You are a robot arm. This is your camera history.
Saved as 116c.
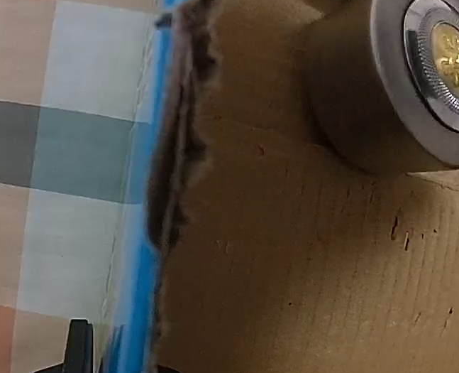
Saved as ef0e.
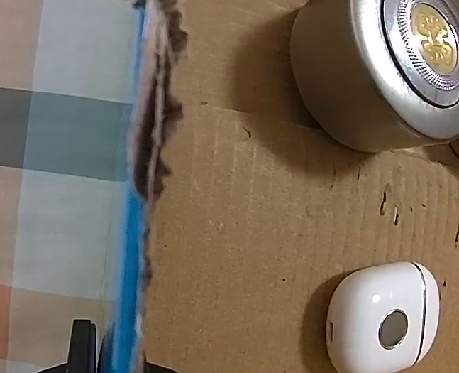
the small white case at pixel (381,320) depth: 16.0 cm
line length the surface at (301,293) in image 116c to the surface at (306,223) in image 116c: 2.7 cm
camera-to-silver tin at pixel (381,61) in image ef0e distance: 13.4 cm
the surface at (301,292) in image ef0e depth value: 17.6 cm
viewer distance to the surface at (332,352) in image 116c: 17.3 cm
